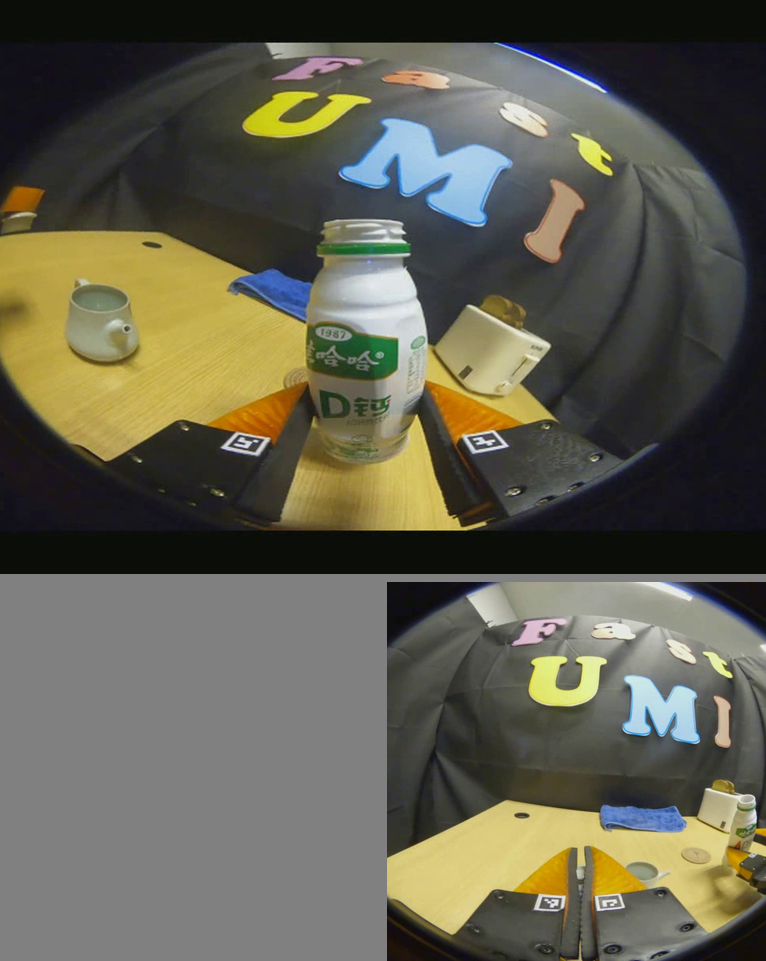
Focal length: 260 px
Would you say the spot at (263, 179) lies more than 40 cm from where the camera is? (yes/no)
yes
how far is the milk bottle at (365, 342) from the light wooden counter at (194, 360) in real life
Give it in cm. Digits only.
19.2
Which is closer to the camera if you compare the light wooden counter at (194, 360) and the milk bottle at (365, 342)?
milk bottle
